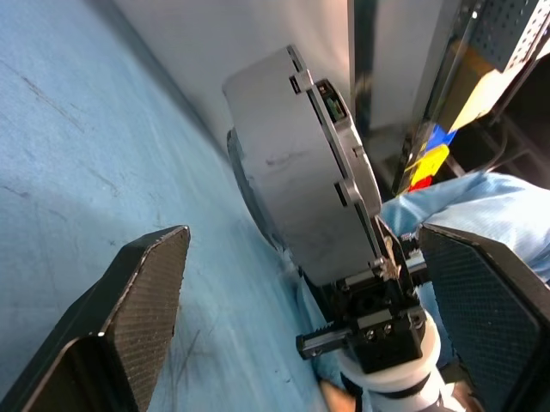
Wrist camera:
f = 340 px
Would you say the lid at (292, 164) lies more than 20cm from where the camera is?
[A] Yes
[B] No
[B] No

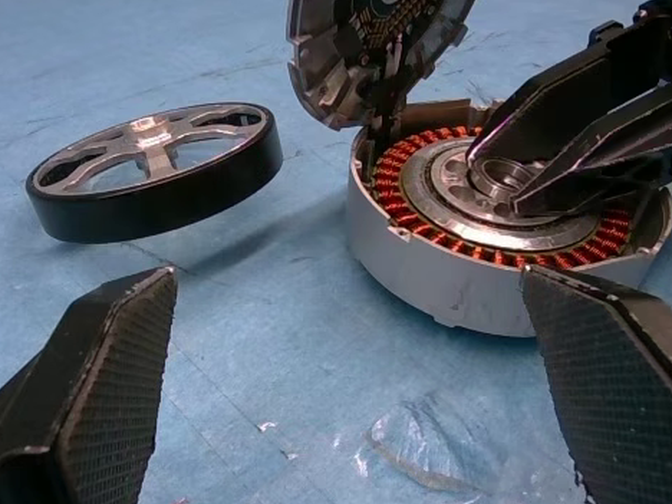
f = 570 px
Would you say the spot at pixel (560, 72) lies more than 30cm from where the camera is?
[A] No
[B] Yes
[A] No

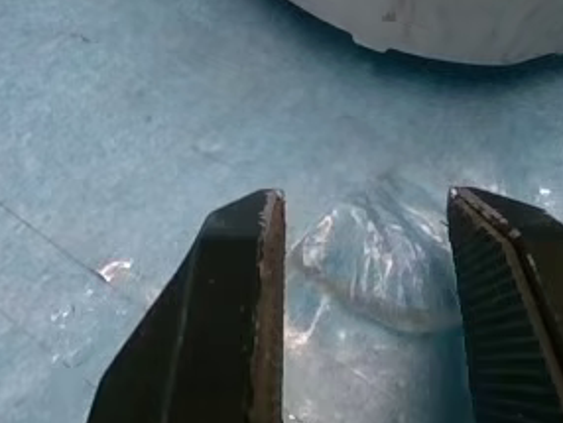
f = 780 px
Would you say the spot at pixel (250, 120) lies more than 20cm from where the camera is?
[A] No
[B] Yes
[A] No

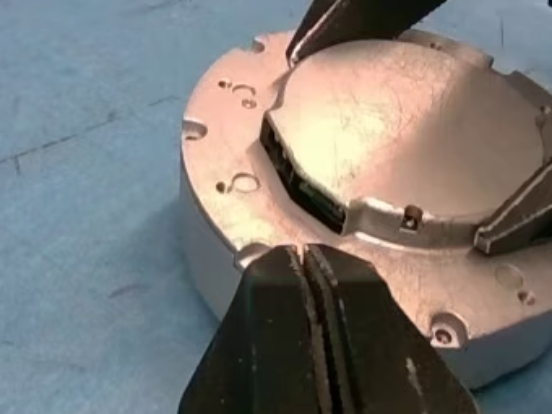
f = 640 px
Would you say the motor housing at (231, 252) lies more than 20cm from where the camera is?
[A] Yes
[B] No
[B] No

